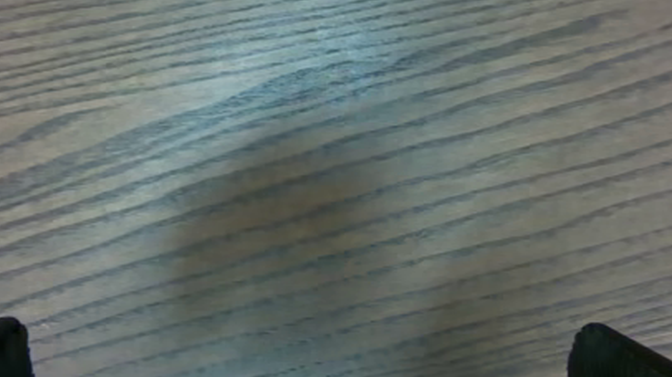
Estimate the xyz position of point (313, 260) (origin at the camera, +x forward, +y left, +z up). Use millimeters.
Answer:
(194, 8, -25)

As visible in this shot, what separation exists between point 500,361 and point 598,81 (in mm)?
106

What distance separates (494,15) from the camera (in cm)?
19.0

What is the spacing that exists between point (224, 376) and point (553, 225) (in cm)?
13.0

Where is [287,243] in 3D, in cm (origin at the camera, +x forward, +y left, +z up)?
(19.3, 1.8, -2.0)

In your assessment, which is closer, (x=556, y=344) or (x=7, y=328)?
(x=7, y=328)

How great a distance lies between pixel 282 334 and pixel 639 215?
136 millimetres

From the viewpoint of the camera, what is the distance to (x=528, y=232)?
0.197m

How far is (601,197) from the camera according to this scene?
19.7cm

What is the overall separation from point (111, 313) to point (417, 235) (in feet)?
0.371

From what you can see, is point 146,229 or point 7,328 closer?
point 7,328

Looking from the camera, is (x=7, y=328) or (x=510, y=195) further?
(x=510, y=195)

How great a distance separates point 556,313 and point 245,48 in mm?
147

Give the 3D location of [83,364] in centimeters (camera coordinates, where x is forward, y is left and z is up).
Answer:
(19.3, 9.1, -6.3)

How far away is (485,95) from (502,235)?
0.166ft

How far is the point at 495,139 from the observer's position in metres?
0.193

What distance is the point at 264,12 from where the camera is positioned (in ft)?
0.610

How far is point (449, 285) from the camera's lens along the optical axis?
19.7 cm

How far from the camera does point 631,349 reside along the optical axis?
84mm

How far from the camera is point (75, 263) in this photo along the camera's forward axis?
19.0 centimetres

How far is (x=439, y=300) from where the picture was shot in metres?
0.197
